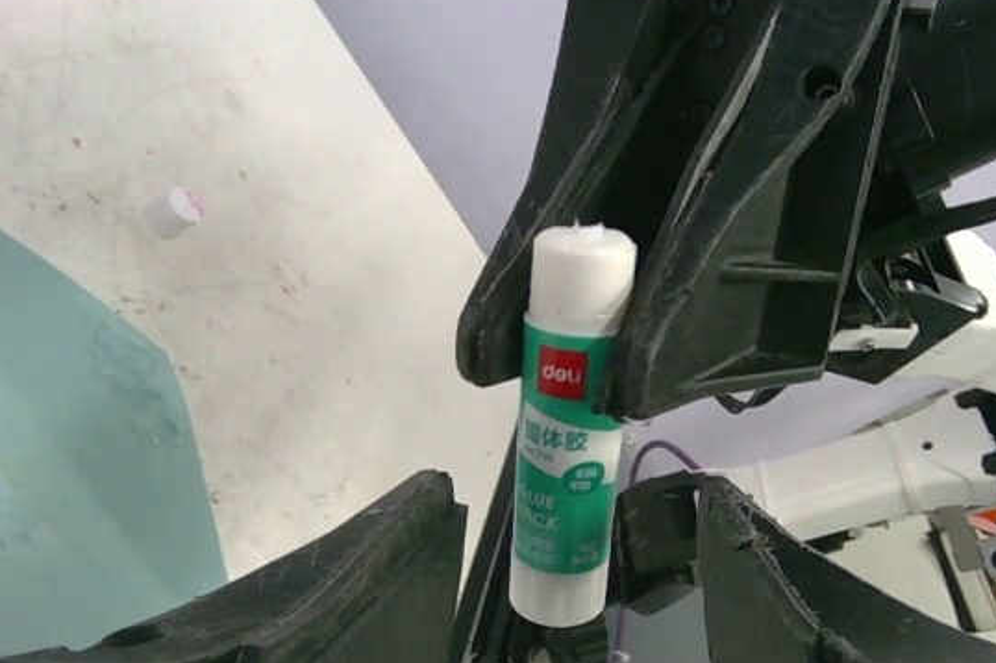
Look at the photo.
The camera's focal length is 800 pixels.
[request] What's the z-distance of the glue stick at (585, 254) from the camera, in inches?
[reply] 5.1 inches
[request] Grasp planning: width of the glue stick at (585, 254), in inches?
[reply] 0.7 inches
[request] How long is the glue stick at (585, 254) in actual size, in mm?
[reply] 76 millimeters
